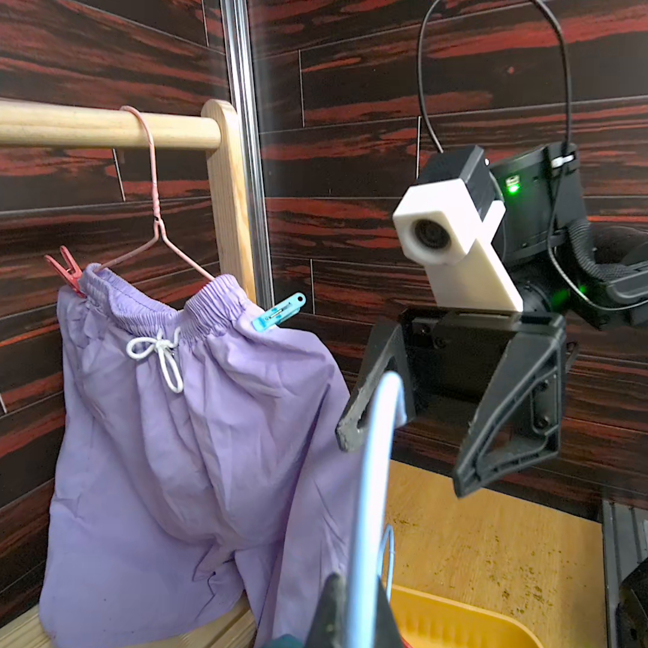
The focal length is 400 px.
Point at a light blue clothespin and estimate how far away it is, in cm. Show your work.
Pixel: (279, 312)
Endpoints: (255, 330), (305, 297)
Span in the image = √((305 − 255)² + (330 − 297)²) = 60 px
True span ≈ 5.9 cm
Depth = focal length × true span / span in the image = 400 × 5.9 / 60 = 39.3 cm
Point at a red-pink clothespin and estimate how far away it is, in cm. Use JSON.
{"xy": [67, 273], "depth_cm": 45.6}
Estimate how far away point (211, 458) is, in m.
0.408
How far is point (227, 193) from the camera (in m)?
0.442
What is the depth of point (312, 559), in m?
0.400
